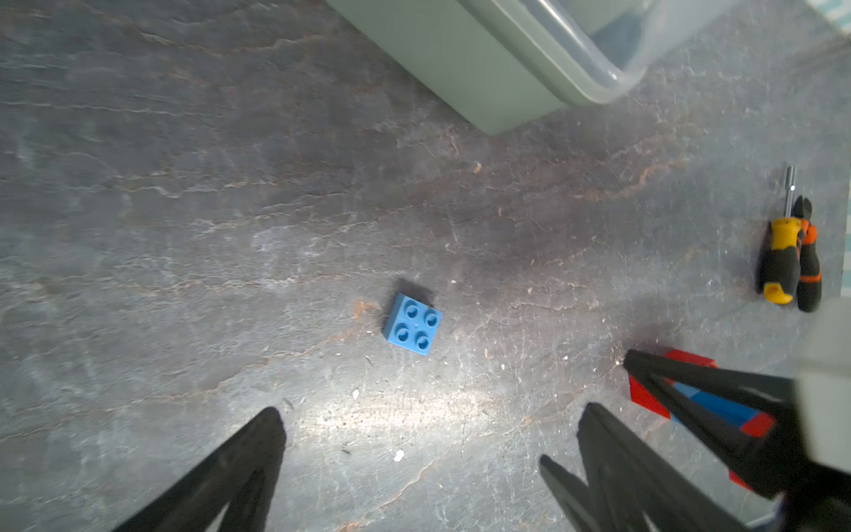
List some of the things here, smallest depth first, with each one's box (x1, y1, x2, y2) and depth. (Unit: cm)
gray plastic bin: [329, 0, 738, 134]; 16.1 cm
blue toy brick: [383, 293, 442, 356]; 21.0 cm

